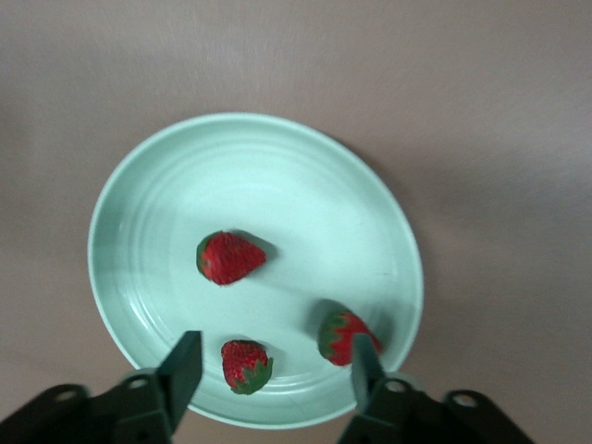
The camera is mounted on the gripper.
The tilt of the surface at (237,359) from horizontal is 48 deg.
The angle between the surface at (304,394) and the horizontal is 27 deg.
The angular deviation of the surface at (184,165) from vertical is 69 deg.
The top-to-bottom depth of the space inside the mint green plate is 18 millimetres.
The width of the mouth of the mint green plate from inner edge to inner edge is 188 millimetres.
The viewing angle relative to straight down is 18 deg.
